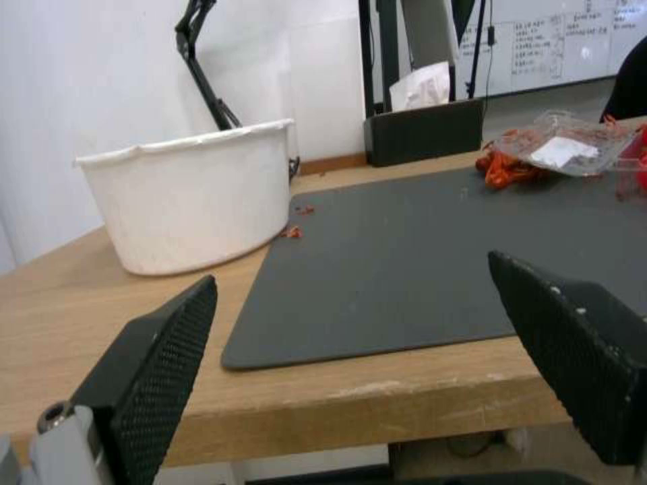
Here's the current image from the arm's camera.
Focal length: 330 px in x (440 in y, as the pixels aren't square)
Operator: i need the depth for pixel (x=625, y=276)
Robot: About 19.5 cm.
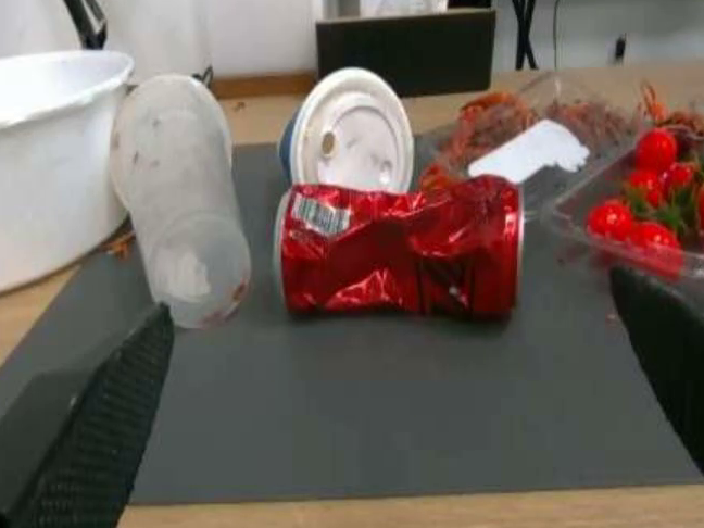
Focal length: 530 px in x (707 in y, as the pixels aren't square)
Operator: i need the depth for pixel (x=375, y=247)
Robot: About 29.5 cm.
